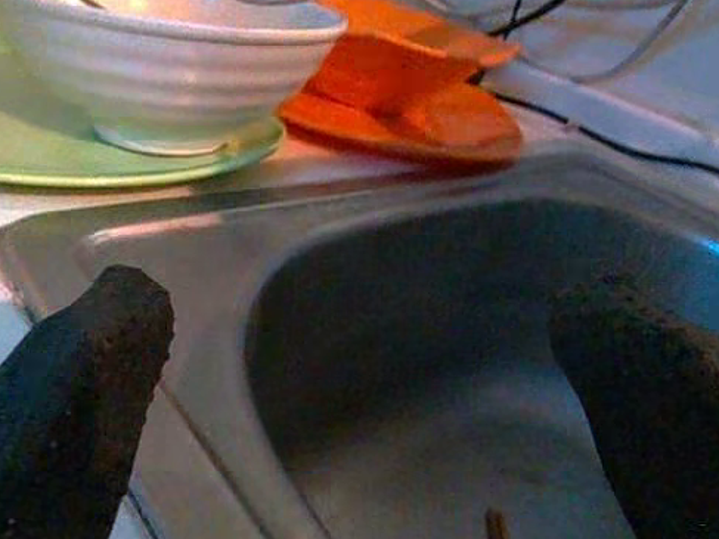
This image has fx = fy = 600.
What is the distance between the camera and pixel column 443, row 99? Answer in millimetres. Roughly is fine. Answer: 431 millimetres
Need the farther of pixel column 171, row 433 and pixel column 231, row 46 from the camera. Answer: Pixel column 231, row 46
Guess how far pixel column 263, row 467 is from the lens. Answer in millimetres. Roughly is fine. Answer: 141 millimetres
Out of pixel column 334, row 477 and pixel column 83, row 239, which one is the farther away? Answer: Pixel column 334, row 477
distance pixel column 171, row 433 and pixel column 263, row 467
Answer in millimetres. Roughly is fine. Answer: 23 millimetres
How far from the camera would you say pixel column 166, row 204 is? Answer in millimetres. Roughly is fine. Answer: 230 millimetres
